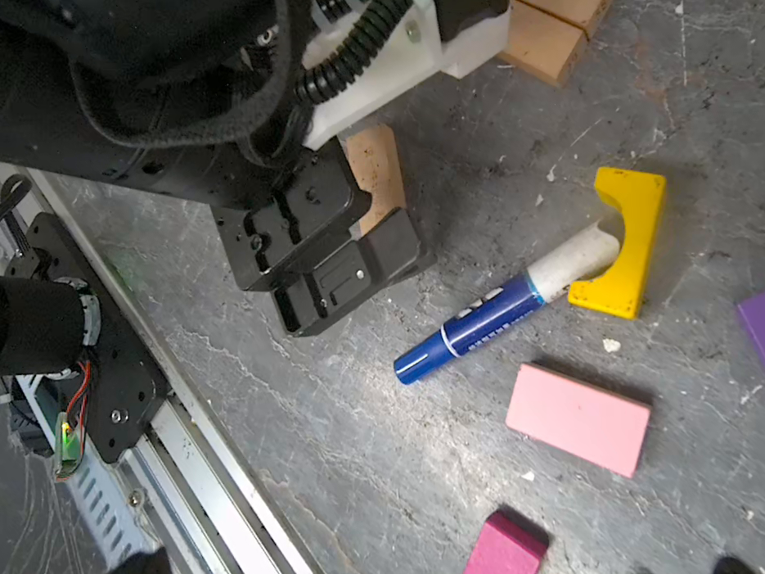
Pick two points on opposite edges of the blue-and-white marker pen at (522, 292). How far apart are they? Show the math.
Actual size ≈ 12.6 cm
Edge pixels: (395, 373), (613, 236)
Apparent size = √((613 − 395)² + (373 − 236)²) = 257 px
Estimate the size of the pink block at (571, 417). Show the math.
Actual size ≈ 5.9 cm
Edge pixels: (512, 397), (642, 442)
Apparent size = √((642 − 512)² + (442 − 397)²) = 138 px
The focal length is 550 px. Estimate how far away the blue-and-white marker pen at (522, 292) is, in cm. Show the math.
Depth = focal length × actual size / apparent size = 550 × 12.6 / 257 = 27.0 cm
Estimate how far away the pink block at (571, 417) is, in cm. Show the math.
Depth = focal length × actual size / apparent size = 550 × 5.9 / 138 = 23.5 cm
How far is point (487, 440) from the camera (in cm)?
27.8
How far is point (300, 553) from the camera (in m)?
0.316
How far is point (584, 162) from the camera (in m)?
0.273
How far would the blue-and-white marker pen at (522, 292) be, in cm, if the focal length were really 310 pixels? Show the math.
Depth = focal length × actual size / apparent size = 310 × 12.6 / 257 = 15.2 cm
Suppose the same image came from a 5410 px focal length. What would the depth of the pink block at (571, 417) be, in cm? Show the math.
Depth = focal length × actual size / apparent size = 5410 × 5.9 / 138 = 231.3 cm
